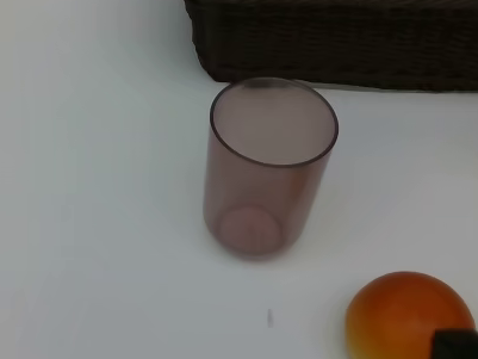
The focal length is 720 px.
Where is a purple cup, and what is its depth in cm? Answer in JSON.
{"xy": [269, 169], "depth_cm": 37.9}
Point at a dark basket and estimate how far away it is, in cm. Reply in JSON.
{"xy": [347, 32], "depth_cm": 49.8}
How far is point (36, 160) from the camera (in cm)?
50.4
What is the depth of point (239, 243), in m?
0.442
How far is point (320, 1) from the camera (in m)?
0.463
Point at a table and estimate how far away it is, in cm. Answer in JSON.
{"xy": [2, 189], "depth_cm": 48.7}
